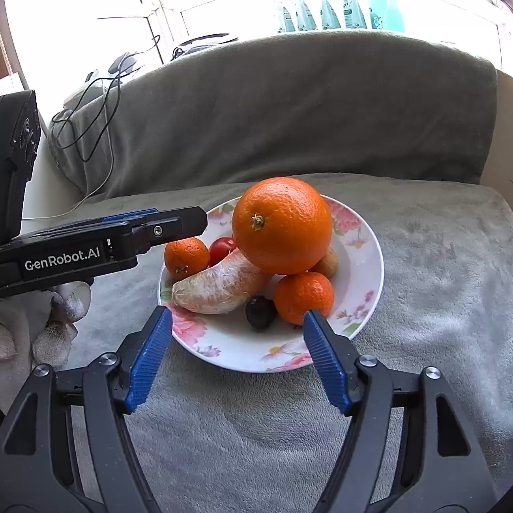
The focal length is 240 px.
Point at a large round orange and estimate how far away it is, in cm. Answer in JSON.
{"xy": [281, 219], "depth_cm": 12.7}
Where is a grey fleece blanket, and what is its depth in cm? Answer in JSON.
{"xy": [221, 440], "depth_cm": 11.9}
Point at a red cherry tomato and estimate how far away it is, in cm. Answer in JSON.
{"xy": [221, 246], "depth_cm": 20.6}
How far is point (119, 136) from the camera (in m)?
0.363
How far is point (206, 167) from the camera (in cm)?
36.9
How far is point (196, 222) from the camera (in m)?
0.148
